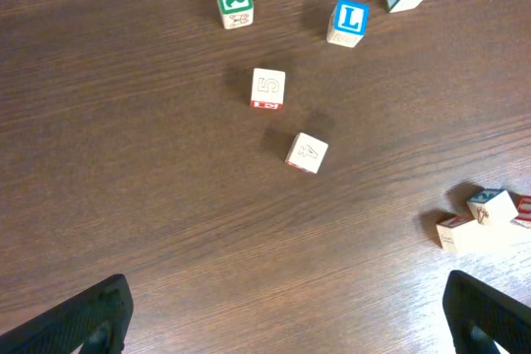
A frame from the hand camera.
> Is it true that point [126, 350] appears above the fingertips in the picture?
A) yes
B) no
B)
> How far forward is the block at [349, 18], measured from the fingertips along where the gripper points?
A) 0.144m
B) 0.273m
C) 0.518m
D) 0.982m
B)
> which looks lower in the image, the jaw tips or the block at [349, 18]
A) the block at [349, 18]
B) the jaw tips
B)
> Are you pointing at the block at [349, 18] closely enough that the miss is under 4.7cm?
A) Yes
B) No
B)
